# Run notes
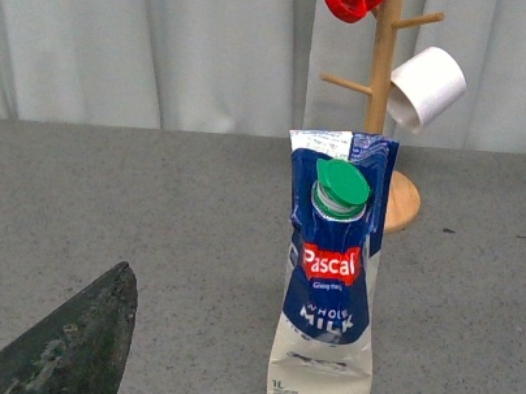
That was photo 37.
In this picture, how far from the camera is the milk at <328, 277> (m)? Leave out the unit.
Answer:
0.279
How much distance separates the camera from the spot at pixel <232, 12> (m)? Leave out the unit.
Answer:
0.625
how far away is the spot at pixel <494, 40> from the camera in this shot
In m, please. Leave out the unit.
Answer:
0.616
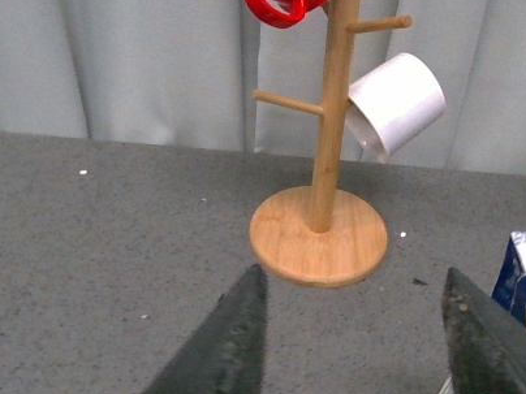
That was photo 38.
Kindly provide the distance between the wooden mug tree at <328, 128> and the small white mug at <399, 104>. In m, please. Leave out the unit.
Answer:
0.057
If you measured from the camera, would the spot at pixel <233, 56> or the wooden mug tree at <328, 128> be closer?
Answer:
wooden mug tree at <328, 128>
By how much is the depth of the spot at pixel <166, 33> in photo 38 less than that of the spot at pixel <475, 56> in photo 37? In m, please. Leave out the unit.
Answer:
0.083
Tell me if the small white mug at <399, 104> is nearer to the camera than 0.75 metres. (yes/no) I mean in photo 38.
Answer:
yes
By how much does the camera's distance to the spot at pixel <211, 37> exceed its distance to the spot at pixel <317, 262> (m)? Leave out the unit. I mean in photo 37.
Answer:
0.376
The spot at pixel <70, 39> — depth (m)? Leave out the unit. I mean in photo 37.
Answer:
0.672
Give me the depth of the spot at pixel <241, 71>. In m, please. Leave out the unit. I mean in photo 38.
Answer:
0.550
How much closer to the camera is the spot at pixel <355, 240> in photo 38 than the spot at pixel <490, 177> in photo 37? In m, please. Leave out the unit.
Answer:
0.169
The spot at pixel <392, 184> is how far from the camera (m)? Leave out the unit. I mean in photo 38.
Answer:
0.567
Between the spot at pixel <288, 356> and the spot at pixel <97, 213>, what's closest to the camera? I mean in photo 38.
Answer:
spot at pixel <288, 356>
